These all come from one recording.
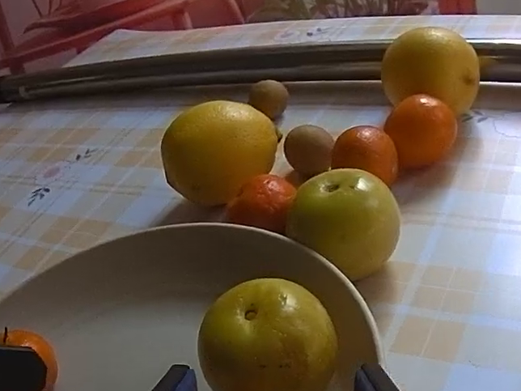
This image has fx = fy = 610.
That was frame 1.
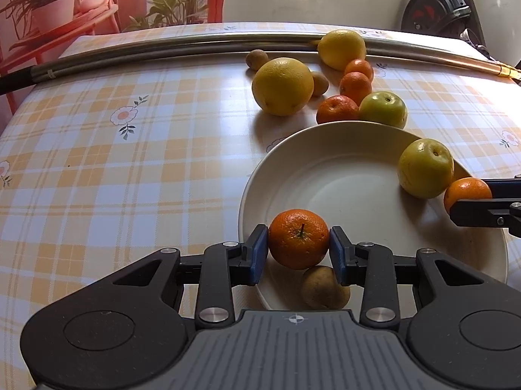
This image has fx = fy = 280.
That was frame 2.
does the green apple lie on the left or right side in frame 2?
Right
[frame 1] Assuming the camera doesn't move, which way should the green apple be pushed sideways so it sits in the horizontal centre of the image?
Left
